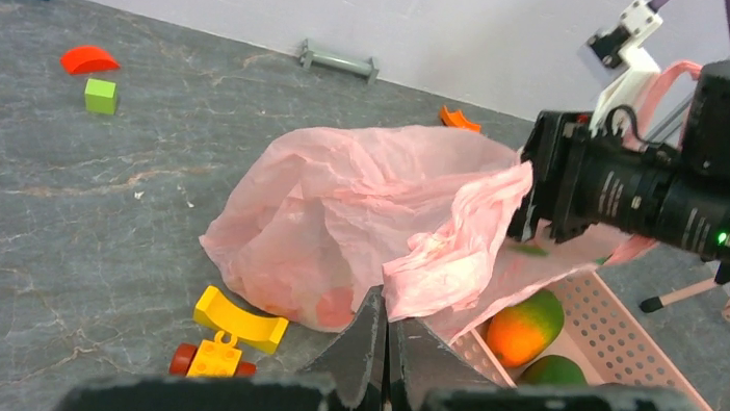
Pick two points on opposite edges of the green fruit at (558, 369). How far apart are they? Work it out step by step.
Physical size ≈ 5.6 cm
Opposite edges: (525, 369), (580, 369)
Apparent size = 580 - 525 = 55 px
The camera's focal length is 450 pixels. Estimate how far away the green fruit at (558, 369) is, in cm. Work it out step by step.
Depth = focal length * physical size / apparent size = 450 * 5.6 / 55 = 45.8 cm
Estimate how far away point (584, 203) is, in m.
0.325
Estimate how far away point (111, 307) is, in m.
0.367
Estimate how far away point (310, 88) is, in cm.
65.4
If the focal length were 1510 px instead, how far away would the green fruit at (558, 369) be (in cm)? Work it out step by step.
Depth = focal length * physical size / apparent size = 1510 * 5.6 / 55 = 153.7 cm
